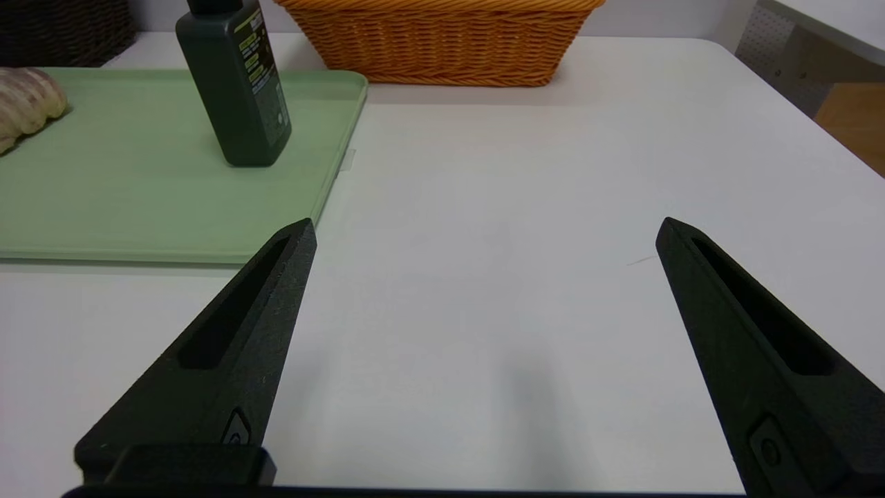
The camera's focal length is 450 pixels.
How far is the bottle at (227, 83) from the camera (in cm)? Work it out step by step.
Real span ≈ 5.5 cm
Endpoints: (198, 91), (276, 70)
Span in the image = sqrt((276 - 198)^2 + (91 - 70)^2) = 81 px
Depth = focal length * real span / span in the image = 450 * 5.5 / 81 = 30.6 cm
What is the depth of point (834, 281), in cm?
25.4
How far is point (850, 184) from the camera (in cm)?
32.5
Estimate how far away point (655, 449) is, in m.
0.185
